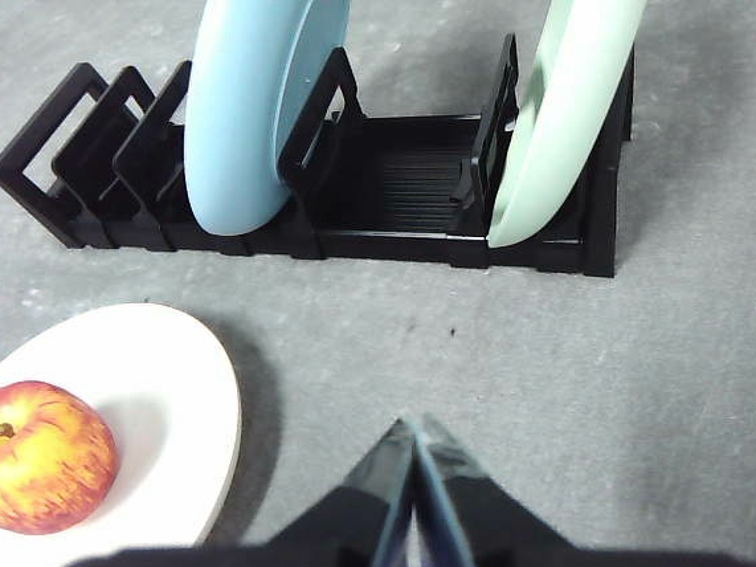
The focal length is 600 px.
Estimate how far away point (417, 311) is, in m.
0.35
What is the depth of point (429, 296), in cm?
35.1
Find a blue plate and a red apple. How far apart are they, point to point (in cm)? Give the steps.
Blue plate: pixel (253, 114), depth ≈ 27.6 cm
Red apple: pixel (41, 457), depth ≈ 28.0 cm
Gap across the image ≈ 18.8 cm
Depth gap = 28.0 − 27.6 = 0.4 cm
Distance = √(gap across the image² + depth gap²) = √(18.8² + 0.4²) = 18.8 cm
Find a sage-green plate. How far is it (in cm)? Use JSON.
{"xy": [564, 119], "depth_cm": 21.4}
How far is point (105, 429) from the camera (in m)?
0.32
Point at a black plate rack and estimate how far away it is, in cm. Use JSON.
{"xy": [392, 199], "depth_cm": 39.6}
